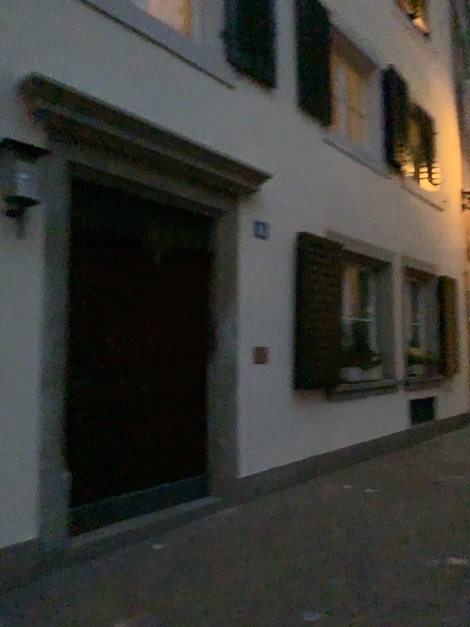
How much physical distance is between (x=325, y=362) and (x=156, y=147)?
8.17ft

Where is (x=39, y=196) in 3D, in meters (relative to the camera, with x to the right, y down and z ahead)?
(-1.14, -0.65, 3.04)

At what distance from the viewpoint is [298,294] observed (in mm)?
4848

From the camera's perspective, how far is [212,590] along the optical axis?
2.84 m

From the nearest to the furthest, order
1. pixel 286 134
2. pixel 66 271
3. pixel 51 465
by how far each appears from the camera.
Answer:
pixel 51 465, pixel 66 271, pixel 286 134

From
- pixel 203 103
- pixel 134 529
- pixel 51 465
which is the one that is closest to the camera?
pixel 51 465

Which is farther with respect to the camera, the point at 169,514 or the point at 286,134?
the point at 286,134

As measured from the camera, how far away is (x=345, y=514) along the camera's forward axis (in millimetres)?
4055

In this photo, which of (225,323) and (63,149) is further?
(225,323)

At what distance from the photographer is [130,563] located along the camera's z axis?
10.2ft

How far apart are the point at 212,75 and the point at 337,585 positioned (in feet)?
12.3

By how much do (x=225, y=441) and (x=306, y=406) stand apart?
3.45ft

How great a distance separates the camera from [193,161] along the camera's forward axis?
387 cm

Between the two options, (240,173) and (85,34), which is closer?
(85,34)

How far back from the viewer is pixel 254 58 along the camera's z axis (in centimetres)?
459

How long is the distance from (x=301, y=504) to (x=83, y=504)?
1.80 metres

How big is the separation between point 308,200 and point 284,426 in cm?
212

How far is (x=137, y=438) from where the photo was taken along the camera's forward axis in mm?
3762

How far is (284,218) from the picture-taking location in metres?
4.74

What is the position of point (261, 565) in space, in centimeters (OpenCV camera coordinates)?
(17, 156, 314)

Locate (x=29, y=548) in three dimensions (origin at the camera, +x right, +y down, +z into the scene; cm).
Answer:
(-114, 134, 290)

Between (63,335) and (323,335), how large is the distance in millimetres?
2516

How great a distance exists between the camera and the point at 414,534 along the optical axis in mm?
3670
